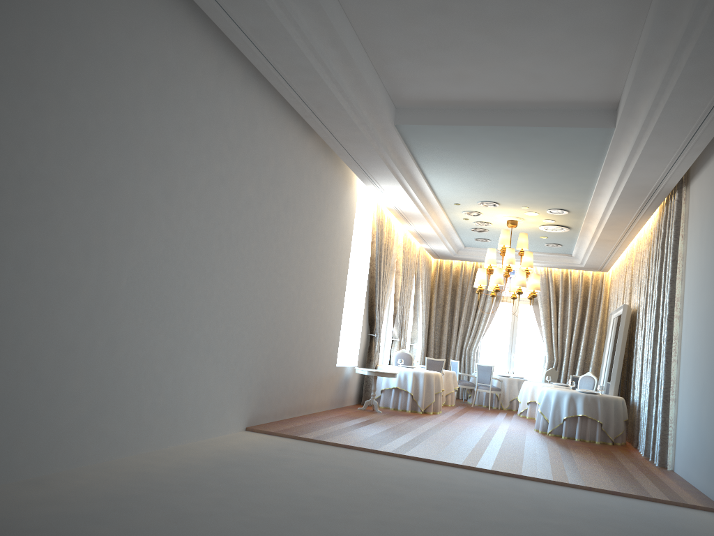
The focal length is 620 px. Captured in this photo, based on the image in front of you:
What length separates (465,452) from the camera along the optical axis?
7959 mm

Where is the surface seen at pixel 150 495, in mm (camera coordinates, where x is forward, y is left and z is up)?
(4413, 1471, -1620)

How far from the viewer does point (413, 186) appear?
1141cm

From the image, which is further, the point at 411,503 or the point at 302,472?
the point at 302,472

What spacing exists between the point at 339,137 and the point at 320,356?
144 inches

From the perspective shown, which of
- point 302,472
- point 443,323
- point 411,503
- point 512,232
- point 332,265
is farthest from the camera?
point 443,323

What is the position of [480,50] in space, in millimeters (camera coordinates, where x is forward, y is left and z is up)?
(6828, -1359, 2398)

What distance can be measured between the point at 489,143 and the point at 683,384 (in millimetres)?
4288

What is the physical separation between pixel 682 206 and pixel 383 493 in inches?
263

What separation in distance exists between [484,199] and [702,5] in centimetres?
745

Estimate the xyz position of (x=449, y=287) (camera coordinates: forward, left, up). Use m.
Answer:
(18.55, -2.77, -0.58)

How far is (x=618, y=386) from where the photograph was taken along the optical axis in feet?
39.3

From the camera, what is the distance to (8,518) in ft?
11.7

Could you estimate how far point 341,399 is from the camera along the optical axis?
1160 centimetres

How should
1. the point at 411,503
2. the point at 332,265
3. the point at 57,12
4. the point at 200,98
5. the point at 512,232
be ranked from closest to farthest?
the point at 57,12 → the point at 411,503 → the point at 200,98 → the point at 332,265 → the point at 512,232

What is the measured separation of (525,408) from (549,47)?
9970 mm

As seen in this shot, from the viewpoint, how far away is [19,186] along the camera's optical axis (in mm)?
4160

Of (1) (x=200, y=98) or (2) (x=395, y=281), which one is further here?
(2) (x=395, y=281)

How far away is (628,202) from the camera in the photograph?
10238 millimetres

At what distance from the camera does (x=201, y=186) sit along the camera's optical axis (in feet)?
20.7

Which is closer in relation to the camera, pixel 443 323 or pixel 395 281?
pixel 395 281

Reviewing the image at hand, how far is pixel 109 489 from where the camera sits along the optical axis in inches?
174

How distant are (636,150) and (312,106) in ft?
13.9
